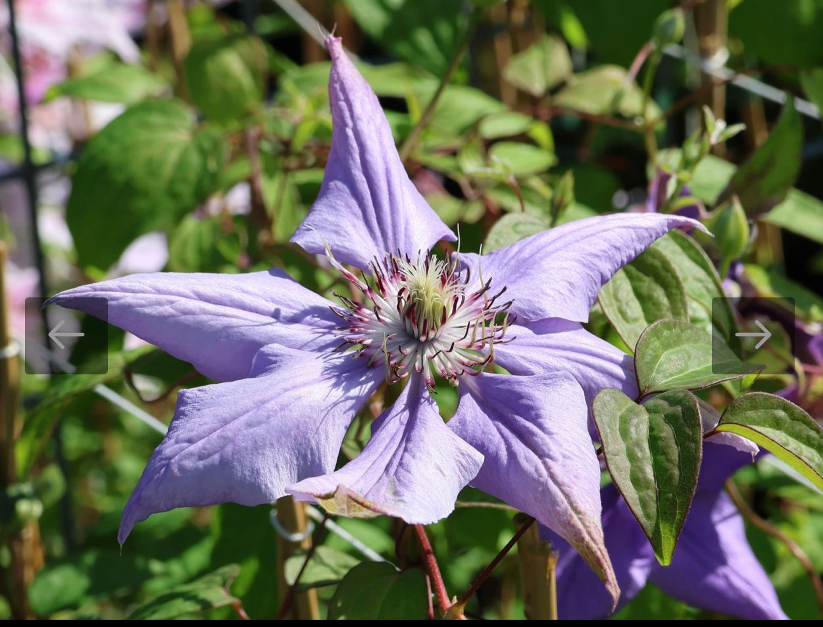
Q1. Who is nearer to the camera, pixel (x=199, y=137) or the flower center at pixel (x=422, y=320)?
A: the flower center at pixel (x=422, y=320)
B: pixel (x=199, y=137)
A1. A

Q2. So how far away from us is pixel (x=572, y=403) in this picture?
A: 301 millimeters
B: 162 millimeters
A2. A

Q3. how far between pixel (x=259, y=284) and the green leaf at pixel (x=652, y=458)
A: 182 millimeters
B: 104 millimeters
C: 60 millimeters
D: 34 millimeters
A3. B

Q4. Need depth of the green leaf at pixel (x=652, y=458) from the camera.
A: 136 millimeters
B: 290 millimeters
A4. B

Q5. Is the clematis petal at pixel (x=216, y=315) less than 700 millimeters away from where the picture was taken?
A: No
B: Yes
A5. B

